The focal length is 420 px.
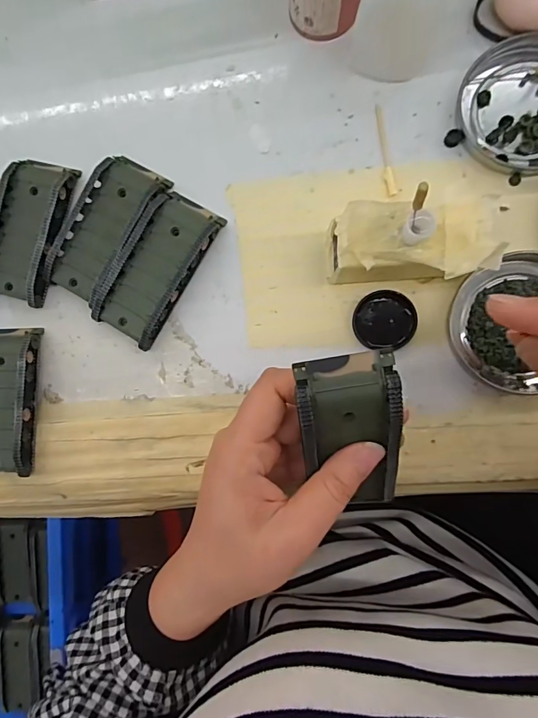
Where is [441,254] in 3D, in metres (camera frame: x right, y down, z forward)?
(0.088, -0.053, 0.242)

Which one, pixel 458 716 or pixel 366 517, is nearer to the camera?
pixel 458 716

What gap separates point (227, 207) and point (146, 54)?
0.13m

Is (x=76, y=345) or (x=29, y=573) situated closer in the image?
(x=76, y=345)

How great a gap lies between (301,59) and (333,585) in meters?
0.35

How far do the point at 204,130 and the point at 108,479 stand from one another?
0.785ft

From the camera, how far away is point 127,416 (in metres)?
0.27

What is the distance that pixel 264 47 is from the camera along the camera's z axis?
0.29m

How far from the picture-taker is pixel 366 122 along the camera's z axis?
286mm

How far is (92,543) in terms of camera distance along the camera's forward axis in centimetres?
44.3

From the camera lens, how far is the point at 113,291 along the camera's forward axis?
0.873 feet

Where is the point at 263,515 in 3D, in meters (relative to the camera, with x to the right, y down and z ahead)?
(-0.003, 0.074, 0.195)

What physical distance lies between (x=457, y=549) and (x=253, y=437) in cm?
28.3

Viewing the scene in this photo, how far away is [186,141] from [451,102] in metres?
0.17

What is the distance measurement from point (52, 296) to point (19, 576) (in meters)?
0.34

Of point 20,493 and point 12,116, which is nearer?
point 20,493

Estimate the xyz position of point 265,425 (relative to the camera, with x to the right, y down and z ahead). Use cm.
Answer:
(-0.3, 3.2, 19.6)

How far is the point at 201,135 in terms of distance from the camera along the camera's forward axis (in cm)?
29.0

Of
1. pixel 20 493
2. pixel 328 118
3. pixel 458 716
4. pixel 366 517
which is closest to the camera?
pixel 458 716

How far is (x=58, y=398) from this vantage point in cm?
27.2

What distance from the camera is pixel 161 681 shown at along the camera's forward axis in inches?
8.84

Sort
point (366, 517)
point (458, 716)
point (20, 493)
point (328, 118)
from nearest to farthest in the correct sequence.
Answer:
point (458, 716) < point (20, 493) < point (328, 118) < point (366, 517)

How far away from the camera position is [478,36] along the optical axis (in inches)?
11.51
